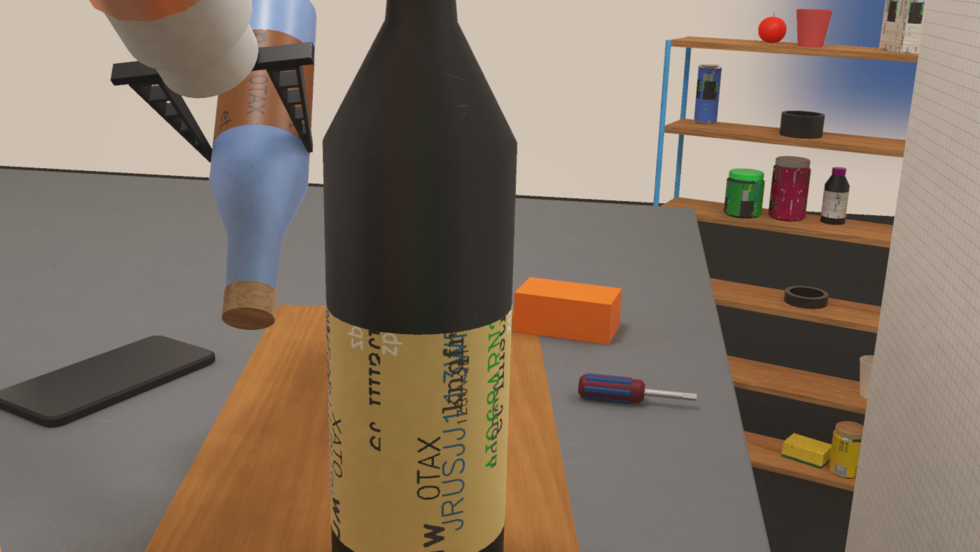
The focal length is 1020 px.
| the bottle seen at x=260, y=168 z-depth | 23.8 in. |
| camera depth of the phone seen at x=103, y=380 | 29.5 in. |
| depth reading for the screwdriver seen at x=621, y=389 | 29.4 in. |
